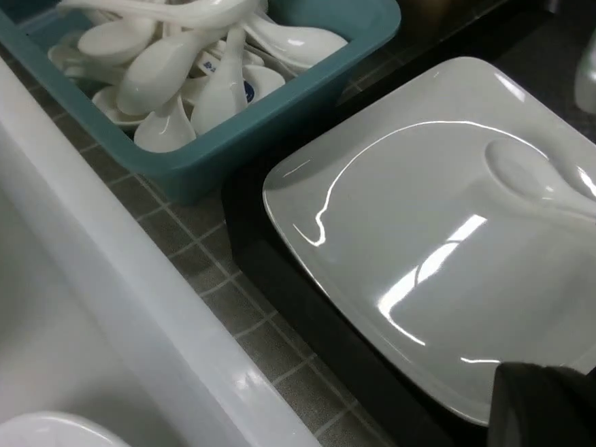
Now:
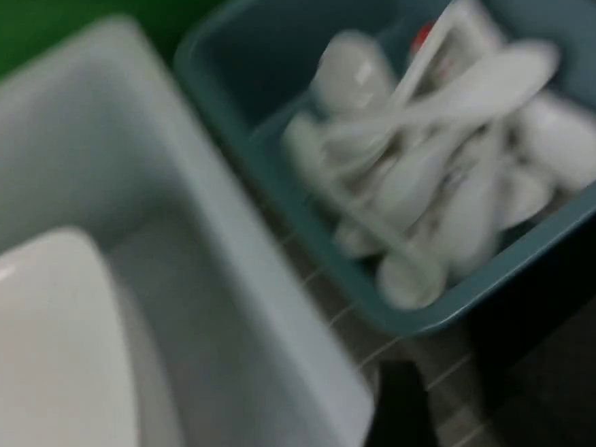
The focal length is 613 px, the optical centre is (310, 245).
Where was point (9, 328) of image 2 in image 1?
out of view
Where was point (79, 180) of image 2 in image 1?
out of view
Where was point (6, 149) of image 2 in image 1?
out of view
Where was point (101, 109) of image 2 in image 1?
out of view
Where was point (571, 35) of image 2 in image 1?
out of view
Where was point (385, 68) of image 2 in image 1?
out of view
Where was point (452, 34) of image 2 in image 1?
out of view
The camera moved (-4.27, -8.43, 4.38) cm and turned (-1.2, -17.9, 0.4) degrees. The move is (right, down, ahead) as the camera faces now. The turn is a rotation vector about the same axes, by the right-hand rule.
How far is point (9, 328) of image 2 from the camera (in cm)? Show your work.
In image 1: out of view, so can't triangulate
Depth by eye ≈ 39.4 cm
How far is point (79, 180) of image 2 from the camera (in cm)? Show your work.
In image 1: out of view, so can't triangulate
Depth by eye ≈ 46.2 cm
